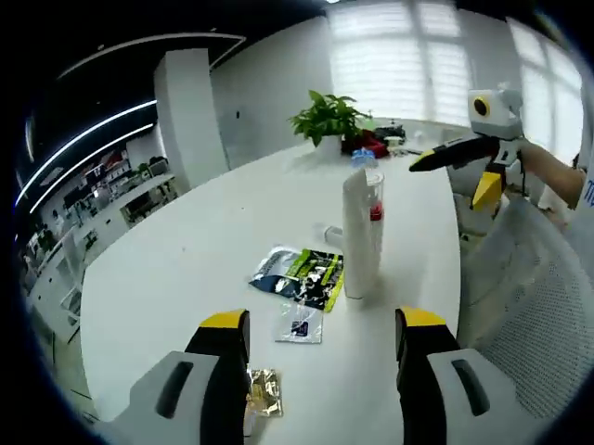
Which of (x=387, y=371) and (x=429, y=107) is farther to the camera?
(x=429, y=107)

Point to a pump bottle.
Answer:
(374, 208)

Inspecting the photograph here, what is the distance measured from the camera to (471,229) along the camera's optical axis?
36.84 inches

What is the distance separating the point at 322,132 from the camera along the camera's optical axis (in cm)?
84.7

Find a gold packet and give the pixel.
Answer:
[263,393]

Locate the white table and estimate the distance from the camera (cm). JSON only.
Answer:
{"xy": [186, 268], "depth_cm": 36.7}

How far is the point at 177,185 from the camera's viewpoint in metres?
2.402

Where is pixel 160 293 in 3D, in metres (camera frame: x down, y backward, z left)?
(0.141, -0.303, 0.334)

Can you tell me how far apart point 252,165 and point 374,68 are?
181.6 cm

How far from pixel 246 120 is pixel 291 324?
3220 millimetres

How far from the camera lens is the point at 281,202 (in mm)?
584

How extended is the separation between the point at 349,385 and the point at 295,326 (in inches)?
4.29

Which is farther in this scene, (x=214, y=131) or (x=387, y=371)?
(x=214, y=131)

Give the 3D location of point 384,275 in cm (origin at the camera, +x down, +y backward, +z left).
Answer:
(7.9, -30.1, -11.1)

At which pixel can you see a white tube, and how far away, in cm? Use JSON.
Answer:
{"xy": [356, 234], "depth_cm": 17.8}

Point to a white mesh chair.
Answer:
(534, 306)

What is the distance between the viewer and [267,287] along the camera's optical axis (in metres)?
0.306

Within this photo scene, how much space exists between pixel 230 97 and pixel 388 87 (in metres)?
2.490

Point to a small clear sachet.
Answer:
(300, 324)

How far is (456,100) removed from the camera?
134.8 centimetres

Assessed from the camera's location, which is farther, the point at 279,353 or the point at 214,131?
the point at 214,131

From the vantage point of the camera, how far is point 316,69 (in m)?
1.847

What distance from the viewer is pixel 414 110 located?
1674mm
